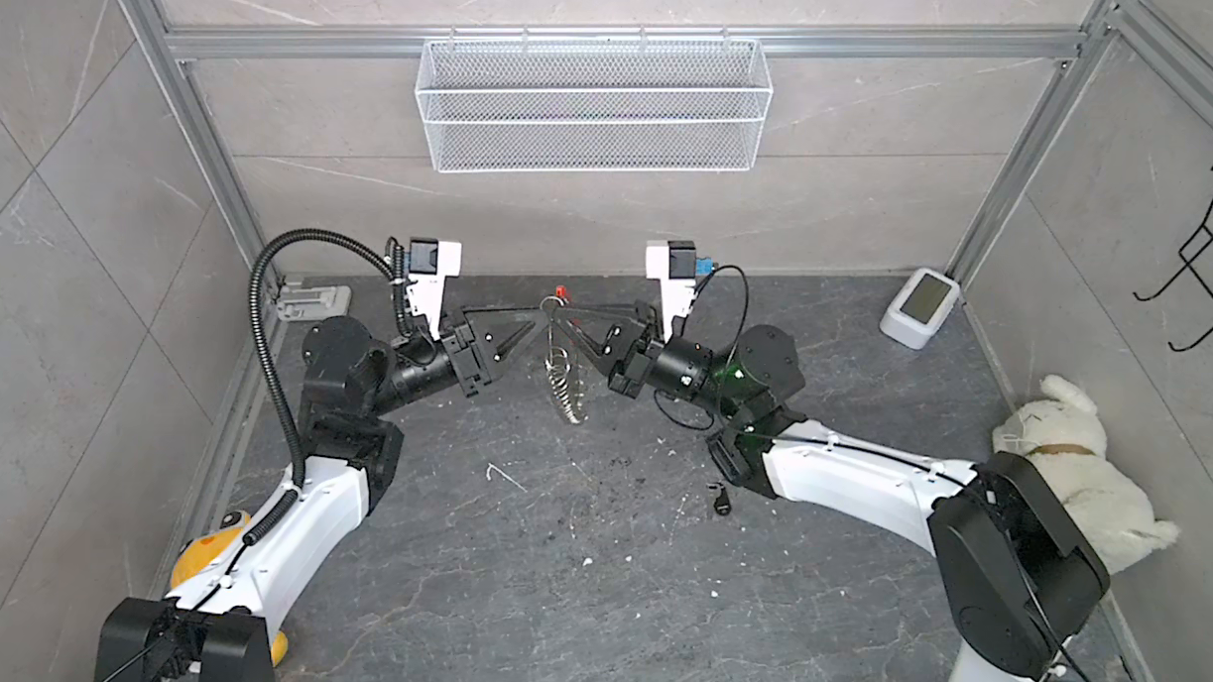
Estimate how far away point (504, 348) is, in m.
0.72
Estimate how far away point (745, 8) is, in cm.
92.3
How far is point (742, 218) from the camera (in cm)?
118.3
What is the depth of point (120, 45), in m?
0.88
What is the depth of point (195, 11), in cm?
92.3
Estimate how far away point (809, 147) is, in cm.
107.3
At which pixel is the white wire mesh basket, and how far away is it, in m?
(478, 113), 0.963 m
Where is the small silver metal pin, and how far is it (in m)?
(491, 466), 1.002 m
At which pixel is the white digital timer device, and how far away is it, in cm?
(913, 316), 113.0 cm
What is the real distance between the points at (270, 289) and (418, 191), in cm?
34.3
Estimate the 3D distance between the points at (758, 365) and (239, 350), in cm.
91.9
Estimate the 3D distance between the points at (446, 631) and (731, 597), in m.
0.35
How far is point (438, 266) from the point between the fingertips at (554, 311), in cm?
11.9
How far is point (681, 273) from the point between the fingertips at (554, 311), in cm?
12.7
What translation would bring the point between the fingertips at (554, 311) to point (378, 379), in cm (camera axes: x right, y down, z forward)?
-15.1, 6.1, -6.7
